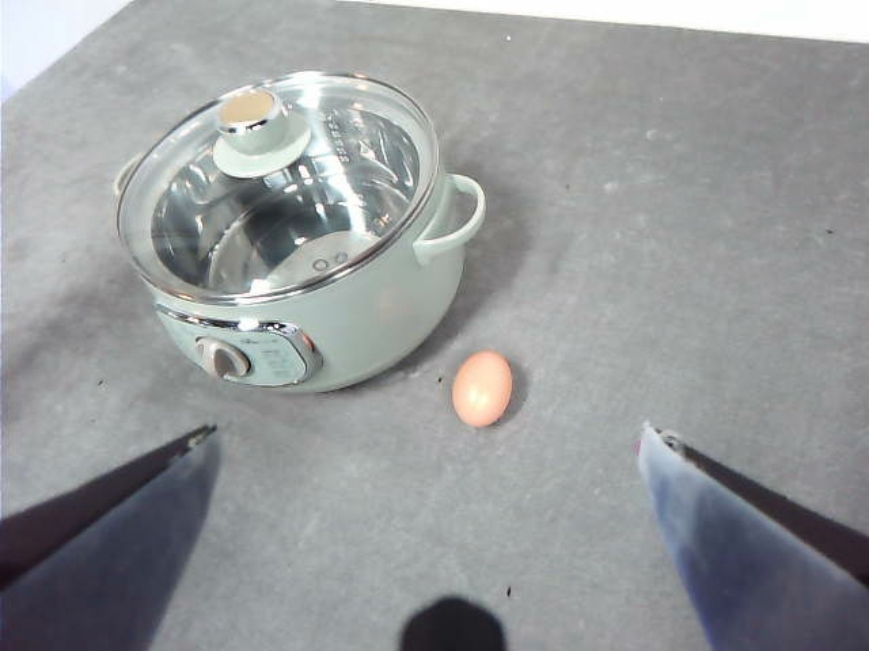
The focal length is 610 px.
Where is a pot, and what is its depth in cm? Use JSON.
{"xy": [293, 238], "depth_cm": 56.7}
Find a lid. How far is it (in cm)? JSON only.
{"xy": [281, 186], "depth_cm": 53.8}
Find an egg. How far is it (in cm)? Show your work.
Location: (484, 379)
Edge pixels: (470, 425), (494, 351)
Apparent span = sqrt((494 - 470)^2 + (425 - 351)^2) = 78 px
True span ≈ 5.7 cm
Distance = focal length * true span / apparent span = 610 * 5.7 / 78 = 44.6 cm
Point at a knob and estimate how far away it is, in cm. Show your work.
Location: (222, 360)
Edge pixels: (197, 348), (246, 372)
Apparent span = sqrt((246 - 197)^2 + (372 - 348)^2) = 55 px
True span ≈ 3.6 cm
Distance = focal length * true span / apparent span = 610 * 3.6 / 55 = 39.9 cm
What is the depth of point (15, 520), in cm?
8.5
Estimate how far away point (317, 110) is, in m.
0.489
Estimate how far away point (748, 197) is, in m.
0.537
